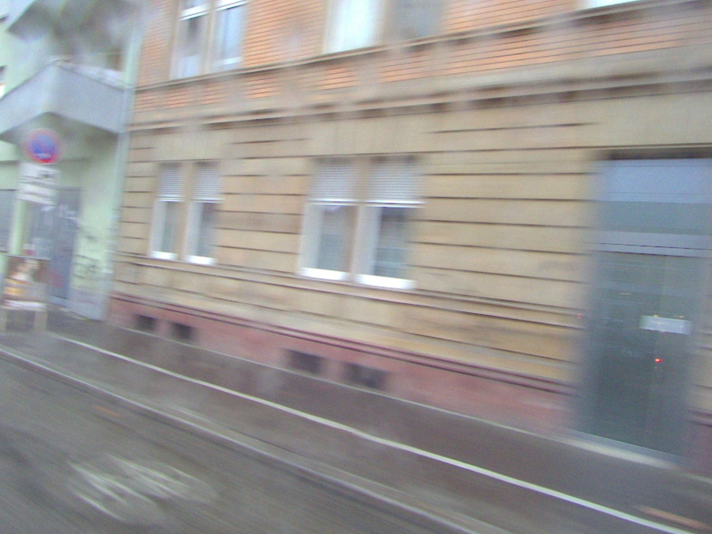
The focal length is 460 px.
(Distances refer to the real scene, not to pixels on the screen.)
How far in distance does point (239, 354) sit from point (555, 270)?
16.6 ft

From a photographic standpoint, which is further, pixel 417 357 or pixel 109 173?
pixel 109 173

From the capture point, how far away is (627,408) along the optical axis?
18.4 ft

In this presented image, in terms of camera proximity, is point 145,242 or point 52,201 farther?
point 145,242

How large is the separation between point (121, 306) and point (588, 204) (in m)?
8.63

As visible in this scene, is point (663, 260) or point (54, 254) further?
point (54, 254)

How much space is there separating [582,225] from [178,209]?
305 inches

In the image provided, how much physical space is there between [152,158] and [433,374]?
7080mm

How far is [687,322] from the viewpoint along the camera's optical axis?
5436mm

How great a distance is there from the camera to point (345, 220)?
806 cm

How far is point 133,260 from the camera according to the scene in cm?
947

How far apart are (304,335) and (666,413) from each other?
186 inches

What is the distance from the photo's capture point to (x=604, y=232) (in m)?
5.86

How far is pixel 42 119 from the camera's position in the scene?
308 inches

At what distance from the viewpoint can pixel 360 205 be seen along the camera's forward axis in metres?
7.12

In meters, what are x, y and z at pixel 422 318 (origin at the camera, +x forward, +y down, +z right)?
(6.51, 0.69, 0.91)

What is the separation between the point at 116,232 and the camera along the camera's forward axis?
967 cm

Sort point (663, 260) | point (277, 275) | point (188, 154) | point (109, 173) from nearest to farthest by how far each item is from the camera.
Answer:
1. point (663, 260)
2. point (277, 275)
3. point (188, 154)
4. point (109, 173)

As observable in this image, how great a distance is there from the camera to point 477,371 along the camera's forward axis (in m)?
6.05

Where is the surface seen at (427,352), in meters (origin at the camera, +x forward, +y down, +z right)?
(6.42, 1.13, 0.97)

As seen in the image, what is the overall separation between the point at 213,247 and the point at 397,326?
397 centimetres

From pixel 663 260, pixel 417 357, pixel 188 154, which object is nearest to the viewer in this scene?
pixel 663 260

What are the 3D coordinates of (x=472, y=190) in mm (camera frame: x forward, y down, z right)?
(6393, -984, 1543)
